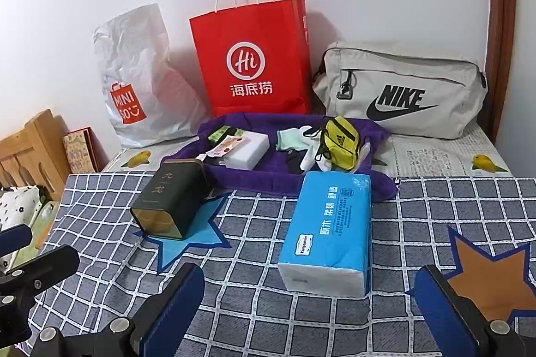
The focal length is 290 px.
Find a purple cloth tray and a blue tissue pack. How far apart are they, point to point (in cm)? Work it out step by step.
Purple cloth tray: at (258, 180), depth ≈ 43.3 cm
Blue tissue pack: at (332, 233), depth ≈ 29.7 cm
Gap in the image plane ≈ 11.9 cm
Depth gap = 43.3 − 29.7 = 13.6 cm
Straight-line distance = √(gap in the image plane² + depth gap²) = √(11.9² + 13.6²) = 18.1 cm
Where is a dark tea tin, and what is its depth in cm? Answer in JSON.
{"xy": [170, 198], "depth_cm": 36.4}
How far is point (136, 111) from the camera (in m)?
0.531
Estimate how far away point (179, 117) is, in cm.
58.5
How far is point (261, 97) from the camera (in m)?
0.590
